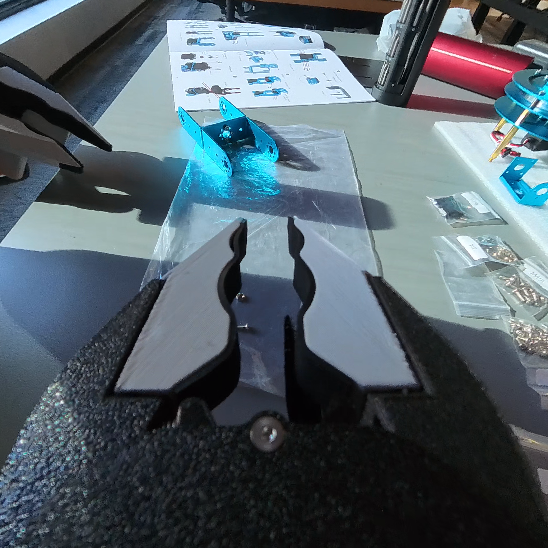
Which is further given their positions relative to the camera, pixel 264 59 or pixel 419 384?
pixel 264 59

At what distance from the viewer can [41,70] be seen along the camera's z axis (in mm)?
1791

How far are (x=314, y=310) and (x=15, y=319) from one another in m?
0.205

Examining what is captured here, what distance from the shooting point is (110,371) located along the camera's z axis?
68 millimetres

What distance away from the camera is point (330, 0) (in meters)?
0.832

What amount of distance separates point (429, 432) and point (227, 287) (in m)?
0.065

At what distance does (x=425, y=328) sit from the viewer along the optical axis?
0.079 metres

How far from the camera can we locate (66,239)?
0.225 meters

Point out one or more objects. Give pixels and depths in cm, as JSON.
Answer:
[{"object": "instruction booklet", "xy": [262, 68], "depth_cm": 44.1}]

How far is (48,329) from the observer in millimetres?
184

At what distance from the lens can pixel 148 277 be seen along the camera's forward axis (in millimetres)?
211

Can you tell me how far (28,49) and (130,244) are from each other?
8.035 feet

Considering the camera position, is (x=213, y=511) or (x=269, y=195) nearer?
(x=213, y=511)

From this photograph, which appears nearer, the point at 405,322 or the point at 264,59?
the point at 405,322

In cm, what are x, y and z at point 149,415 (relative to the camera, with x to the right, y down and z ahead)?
(-2.5, 2.8, 6.1)

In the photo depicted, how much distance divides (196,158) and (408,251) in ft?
0.748

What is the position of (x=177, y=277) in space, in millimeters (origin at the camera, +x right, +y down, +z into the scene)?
(-31, 0, 95)

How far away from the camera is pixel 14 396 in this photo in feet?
0.534
